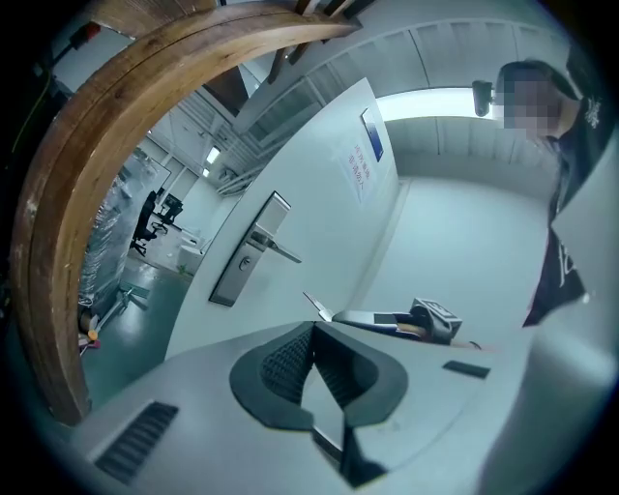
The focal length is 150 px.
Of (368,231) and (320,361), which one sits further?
(368,231)

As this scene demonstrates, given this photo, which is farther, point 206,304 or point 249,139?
point 249,139

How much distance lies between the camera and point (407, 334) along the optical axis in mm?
151

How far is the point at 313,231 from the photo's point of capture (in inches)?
20.85

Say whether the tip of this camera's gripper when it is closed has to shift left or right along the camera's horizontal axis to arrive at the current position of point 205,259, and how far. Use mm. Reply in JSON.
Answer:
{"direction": "left", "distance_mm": 261}

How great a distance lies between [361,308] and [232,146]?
140.72 inches

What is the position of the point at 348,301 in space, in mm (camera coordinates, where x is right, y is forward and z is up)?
(245, 912, -349)

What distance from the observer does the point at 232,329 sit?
1.285 ft

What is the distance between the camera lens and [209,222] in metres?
4.471

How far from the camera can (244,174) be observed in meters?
3.237

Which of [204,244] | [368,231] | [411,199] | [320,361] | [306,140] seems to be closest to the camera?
[320,361]

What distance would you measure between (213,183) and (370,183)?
211.17 inches

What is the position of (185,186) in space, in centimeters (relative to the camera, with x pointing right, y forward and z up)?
(-416.9, 372.8, 205.9)

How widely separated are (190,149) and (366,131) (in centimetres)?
478.2

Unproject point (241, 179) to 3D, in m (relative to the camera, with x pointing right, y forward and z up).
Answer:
(-1.907, 3.543, 1.880)

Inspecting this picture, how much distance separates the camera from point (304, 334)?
90 millimetres

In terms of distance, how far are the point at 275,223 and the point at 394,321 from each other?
1.191ft

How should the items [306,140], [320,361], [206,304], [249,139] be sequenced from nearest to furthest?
[320,361]
[206,304]
[306,140]
[249,139]

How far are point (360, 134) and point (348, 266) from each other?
0.676 m

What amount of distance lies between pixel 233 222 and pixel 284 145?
0.259 m

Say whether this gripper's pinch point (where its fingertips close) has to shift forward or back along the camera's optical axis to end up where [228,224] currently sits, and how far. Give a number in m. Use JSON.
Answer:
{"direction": "forward", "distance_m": 0.215}

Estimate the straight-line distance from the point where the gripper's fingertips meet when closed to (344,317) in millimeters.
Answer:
86

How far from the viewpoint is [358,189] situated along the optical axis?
66.4cm

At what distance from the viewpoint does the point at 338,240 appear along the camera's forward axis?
0.655 m

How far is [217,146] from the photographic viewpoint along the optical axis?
98.51 inches

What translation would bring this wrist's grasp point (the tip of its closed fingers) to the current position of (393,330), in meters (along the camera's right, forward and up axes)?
(0.095, 0.046, -0.050)

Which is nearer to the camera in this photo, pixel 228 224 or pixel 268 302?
pixel 228 224
